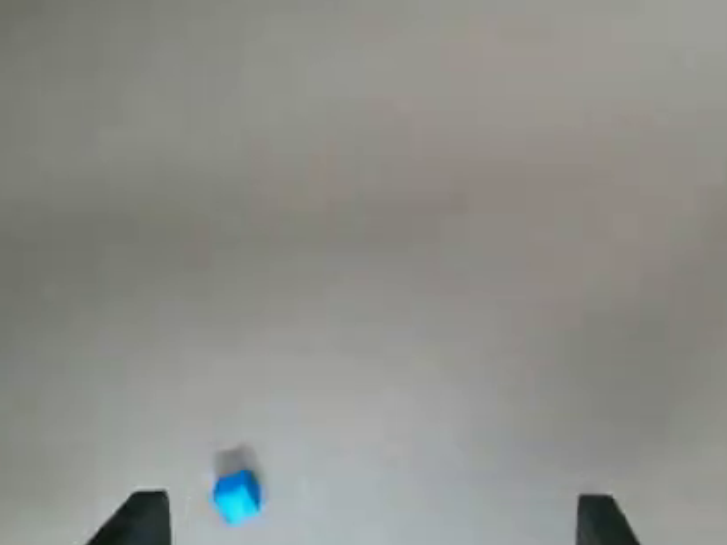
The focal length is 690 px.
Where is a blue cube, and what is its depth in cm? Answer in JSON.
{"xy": [236, 496], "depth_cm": 38.7}
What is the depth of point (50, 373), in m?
0.374
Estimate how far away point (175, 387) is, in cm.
38.8
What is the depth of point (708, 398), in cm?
44.4
